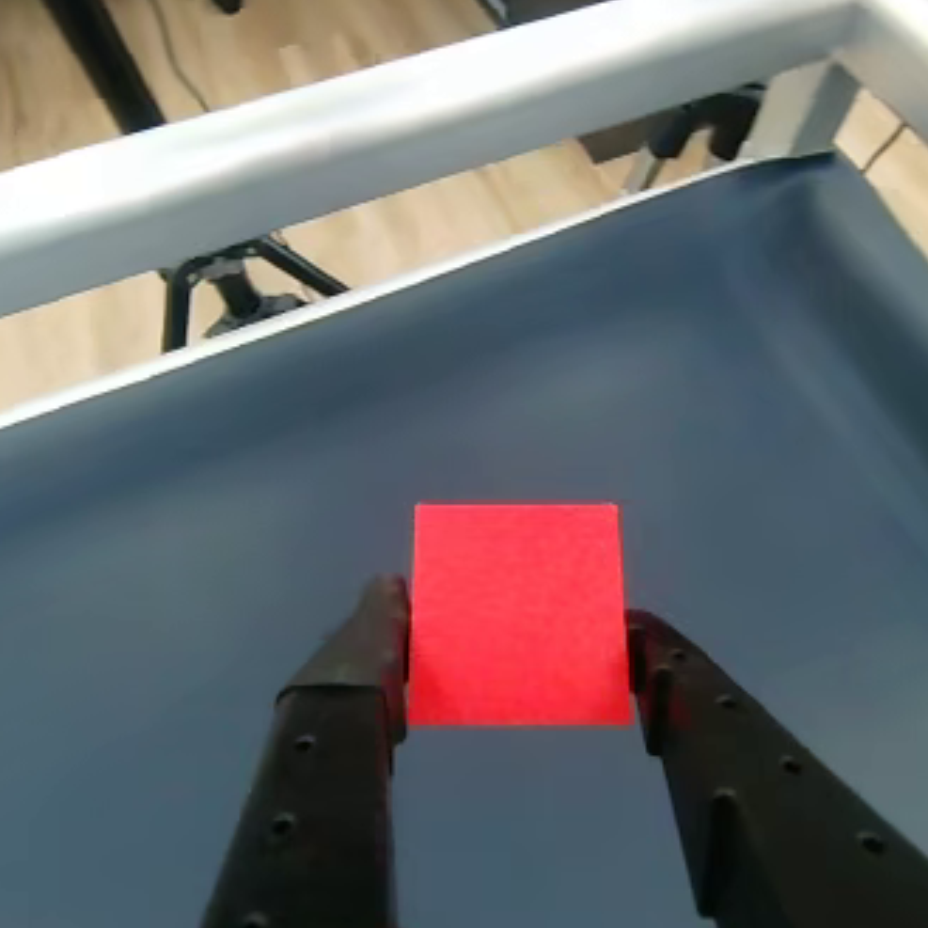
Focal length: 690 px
[request] Which is nearer to the camera, would you say: the silver metal rail at (540, 74) or the red cube at (517, 613)? Answer in a sentence.
[reply] Looking at the silver metal rail at (540, 74) and the red cube at (517, 613), the camera sits closer to the red cube.
[request] open gripper how much for the red cube at (517, 613) (inches)? Answer in a sentence.
[reply] Side to side, the width of the red cube at (517, 613) is about 1.5 in.
[request] Any idea how far the silver metal rail at (540, 74) is from the red cube at (517, 613) (inches)? Answer in a sentence.
[reply] Measured in 3D, the distance from the silver metal rail at (540, 74) to the red cube at (517, 613) is 7.0 in.
